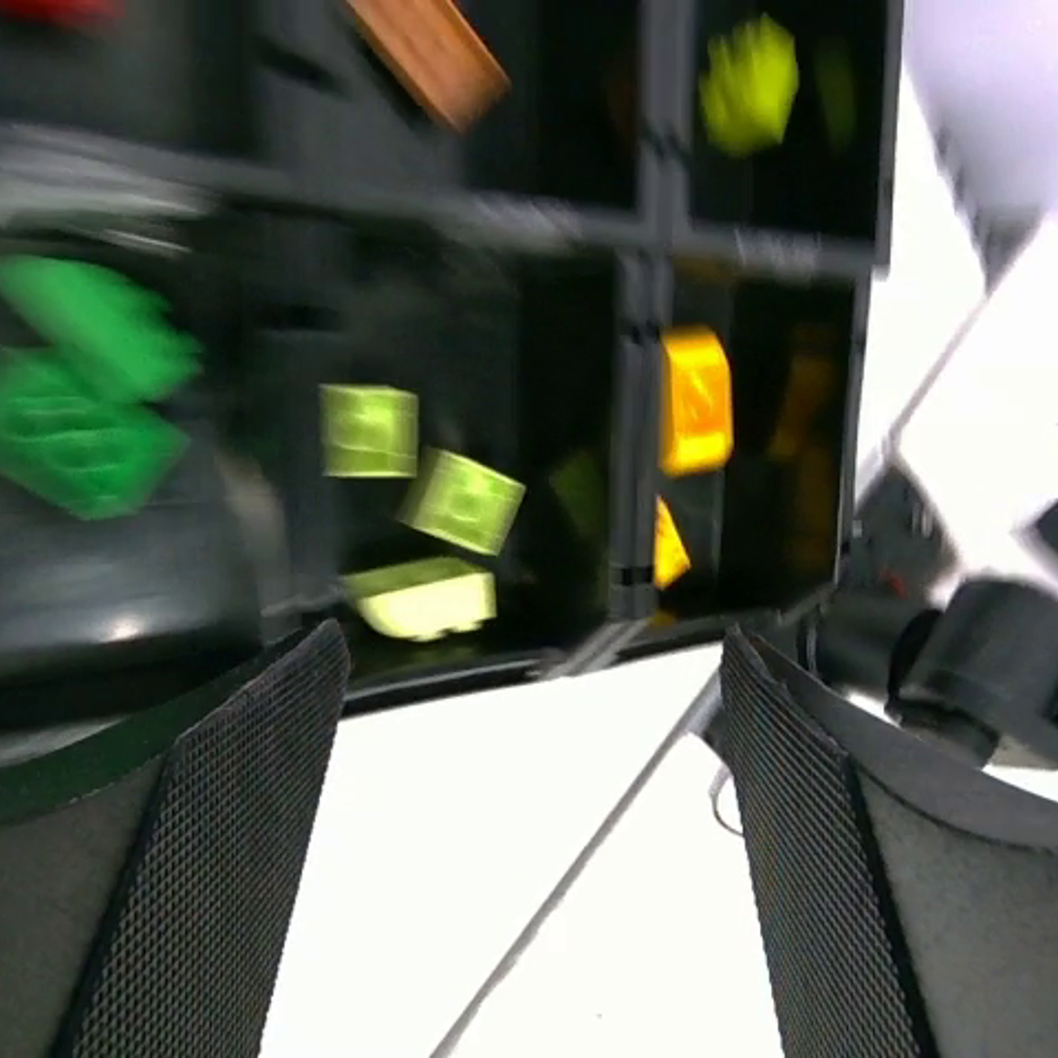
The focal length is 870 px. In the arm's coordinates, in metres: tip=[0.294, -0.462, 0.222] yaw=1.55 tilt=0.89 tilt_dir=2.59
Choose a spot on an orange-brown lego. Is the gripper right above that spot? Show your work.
Orange-brown lego: pixel (426, 42)
Going straight down, the gripper lands at: (317, 538)
Offset right in the image: about 0.061 m
Offset up in the image: about 0.172 m
Image right, in the arm's axes = (cos(yaw), sin(yaw)) = (cos(1.55), sin(1.55)) = (0.021, 1.000)
Image up, in the arm's axes = (-sin(yaw), cos(yaw)) = (-1.000, 0.021)
Move = offset right * image right + offset up * image up = 0.061 * (0.021, 1.000) + 0.172 * (-1.000, 0.021) = (-0.171, 0.065) m
New position = tip + move = (0.294, -0.462) + (-0.171, 0.065) = (0.123, -0.397) m
Distance to move = sqrt((-0.171)^2 + 0.065^2) = 0.183 m
Lined up (within 0.02 m)? 0.183 >= 0.02, so no
